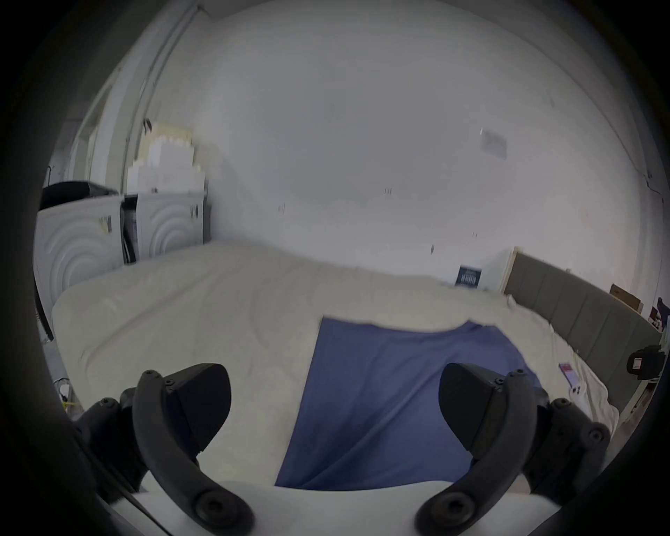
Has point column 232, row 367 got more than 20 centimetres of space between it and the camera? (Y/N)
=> Y
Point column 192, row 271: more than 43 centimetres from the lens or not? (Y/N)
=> Y
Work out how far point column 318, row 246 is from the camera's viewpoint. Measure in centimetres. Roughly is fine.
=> It's roughly 123 centimetres from the lens.
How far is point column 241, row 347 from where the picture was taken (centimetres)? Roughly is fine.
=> 39 centimetres.
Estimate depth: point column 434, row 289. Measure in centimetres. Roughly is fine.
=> Estimated at 94 centimetres.
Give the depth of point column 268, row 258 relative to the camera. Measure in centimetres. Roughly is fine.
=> It's about 102 centimetres away.
